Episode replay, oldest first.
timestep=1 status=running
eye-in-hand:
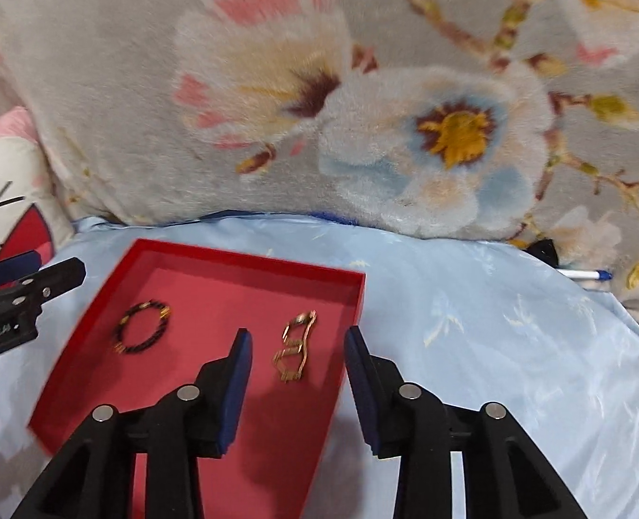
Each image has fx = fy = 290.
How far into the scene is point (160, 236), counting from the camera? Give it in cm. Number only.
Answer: 36.2
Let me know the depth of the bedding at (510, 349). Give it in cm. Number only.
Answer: 21.1
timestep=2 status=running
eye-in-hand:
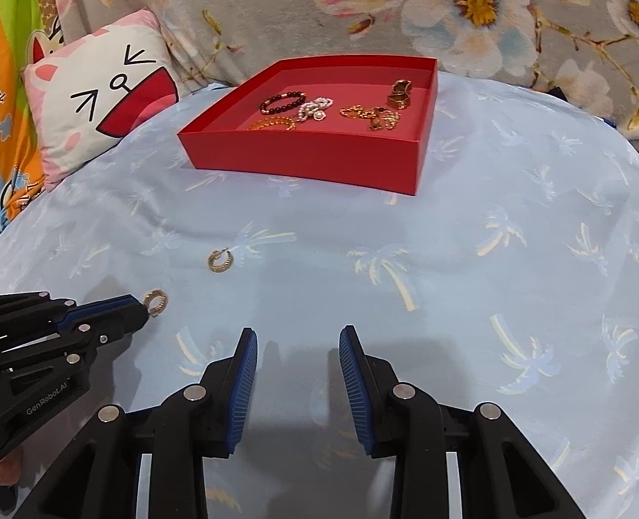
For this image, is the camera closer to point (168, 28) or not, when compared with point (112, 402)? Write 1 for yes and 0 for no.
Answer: 0
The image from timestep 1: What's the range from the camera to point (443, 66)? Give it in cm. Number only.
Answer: 16.7
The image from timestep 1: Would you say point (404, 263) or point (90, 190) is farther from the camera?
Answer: point (90, 190)
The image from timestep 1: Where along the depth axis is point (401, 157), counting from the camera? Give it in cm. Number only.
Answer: 24.8
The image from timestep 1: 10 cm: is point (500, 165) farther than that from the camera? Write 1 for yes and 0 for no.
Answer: 1
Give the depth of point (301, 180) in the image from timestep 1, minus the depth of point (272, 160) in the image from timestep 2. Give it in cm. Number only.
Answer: 5.4
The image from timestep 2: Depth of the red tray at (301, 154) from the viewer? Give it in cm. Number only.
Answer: 23.0
